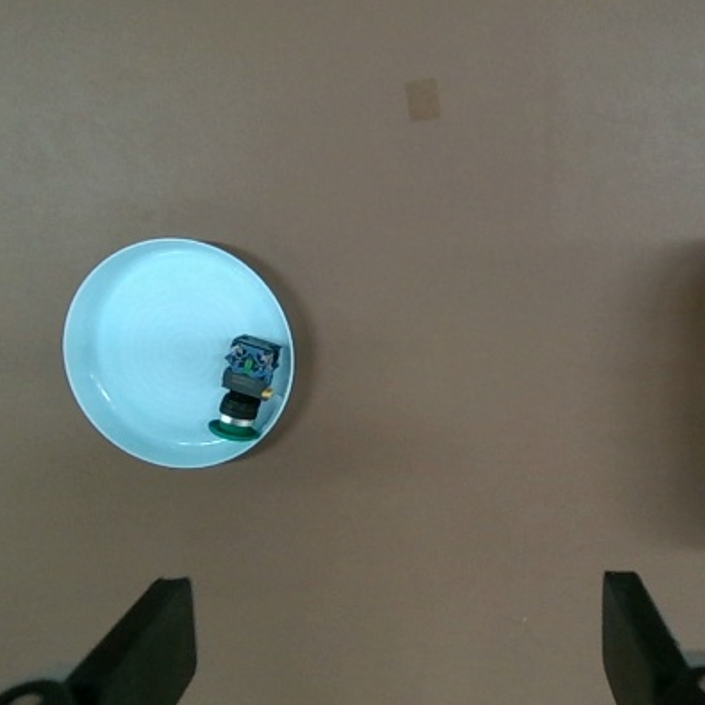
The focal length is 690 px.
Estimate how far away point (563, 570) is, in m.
0.579
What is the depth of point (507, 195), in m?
0.533
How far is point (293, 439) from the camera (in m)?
0.571
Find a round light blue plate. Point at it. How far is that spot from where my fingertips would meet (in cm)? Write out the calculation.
Where the fingertips would meet: at (403, 587), depth: about 16.4 cm
Round light blue plate: at (157, 313), depth: about 55.5 cm
Forward = object depth - fingertip depth = 55.5 - 16.4 = 39.1 cm
Right of the fingertips: about -22.2 cm
Down from the fingertips: about -7.2 cm
Total distance = sqrt(forward^2 + right^2 + down^2) = sqrt(39.1^2 + (-22.2)^2 + (-7.2)^2) = 45.5 cm
